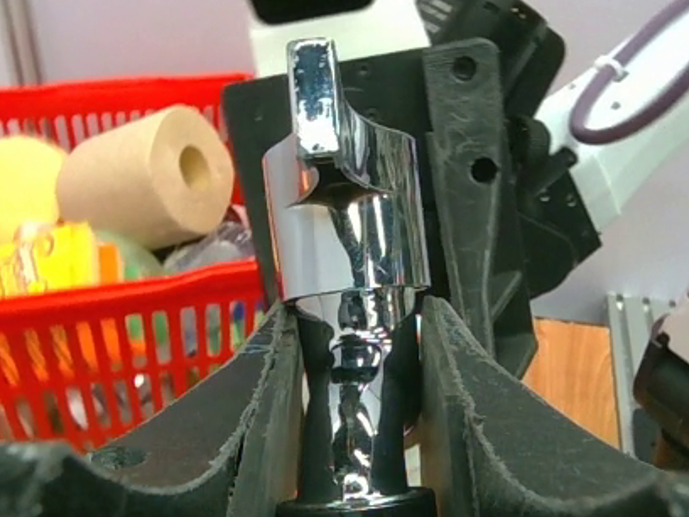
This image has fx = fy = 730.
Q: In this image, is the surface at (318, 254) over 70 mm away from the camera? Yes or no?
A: yes
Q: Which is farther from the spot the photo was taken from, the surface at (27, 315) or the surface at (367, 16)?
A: surface at (27, 315)
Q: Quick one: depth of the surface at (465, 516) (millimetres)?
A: 88
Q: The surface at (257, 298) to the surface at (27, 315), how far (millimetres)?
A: 133
